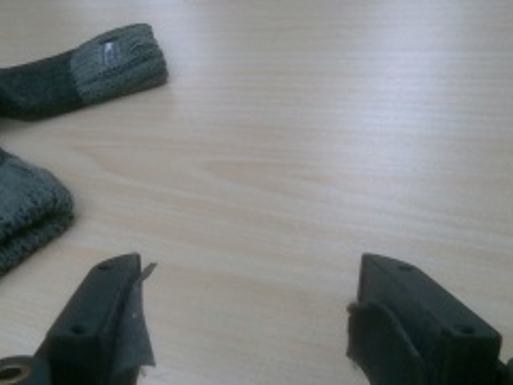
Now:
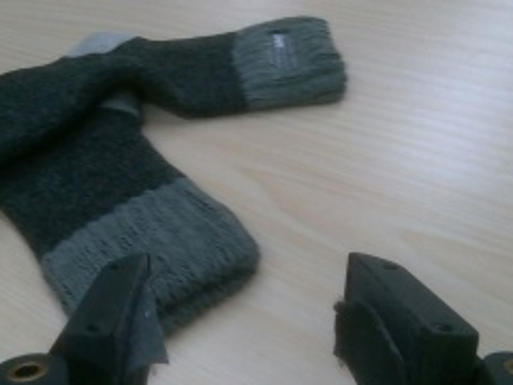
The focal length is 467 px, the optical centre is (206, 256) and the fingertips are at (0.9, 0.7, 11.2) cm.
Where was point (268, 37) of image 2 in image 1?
[100, 45]
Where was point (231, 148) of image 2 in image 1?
[67, 135]
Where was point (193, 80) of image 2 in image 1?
[34, 88]
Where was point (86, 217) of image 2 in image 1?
out of view
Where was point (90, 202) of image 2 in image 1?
out of view
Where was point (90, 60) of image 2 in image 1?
out of view
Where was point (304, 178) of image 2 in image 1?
[128, 143]
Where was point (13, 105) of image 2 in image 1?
out of view
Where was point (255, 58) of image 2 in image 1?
[87, 61]
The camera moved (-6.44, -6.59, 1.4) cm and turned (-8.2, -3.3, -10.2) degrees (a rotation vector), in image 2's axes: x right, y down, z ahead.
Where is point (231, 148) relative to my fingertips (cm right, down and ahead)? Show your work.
In image 1: (67, 135)
Lens distortion: small
Without the rotation = (67, 135) rotated by (8.2, 3.3, 10.2) degrees = (120, 41)
Disparity in x = 120 − 231 = -111 px
Pixels from centre = 120 − 206 = -86 px
Depth = (focal length × move right − pixels from centre × move ahead) / disparity = (467 × (-6.44) − (-86) × 1.4) / (-111) = (-3007.48 − (-120.4)) / (-111) = -2887.08 / (-111) = 26.0 cm
Right of the camera = (x − centre x) × depth / focal length = (231 − 206) × 26.0 / 467 = 1.4 cm
Down from the camera = (y − centre y) × depth / focal length = (148 − 256) × 26.0 / 467 = -6.0 cm
Offset = (right, down, depth) − fingertips = (1.4, -6.0, 26.0) − (0.9, 0.7, 11.2) = (0.5, -6.7, 14.8) cm
Between the fingers? no
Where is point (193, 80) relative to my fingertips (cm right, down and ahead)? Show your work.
In image 1: (34, 88)
Lens distortion: small
Without the rotation = (34, 88) rotated by (8.2, 3.3, 10.2) degrees = (93, -16)
Disparity in x = 93 − 193 = -100 px
Pixels from centre = 93 − 206 = -113 px
Depth = (focal length × move right − pixels from centre × move ahead) / disparity = (467 × (-6.44) − (-113) × 1.4) / (-100) = (-3007.48 − (-158.2)) / (-100) = -2849.28 / (-100) = 28.5 cm
Right of the camera = (x − centre x) × depth / focal length = (193 − 206) × 28.5 / 467 = -0.8 cm
Down from the camera = (y − centre y) × depth / focal length = (80 − 256) × 28.5 / 467 = -10.7 cm
Offset = (right, down, depth) − fingertips = (-0.8, -10.7, 28.5) − (0.9, 0.7, 11.2) = (-1.7, -11.4, 17.3) cm
Between the fingers? no
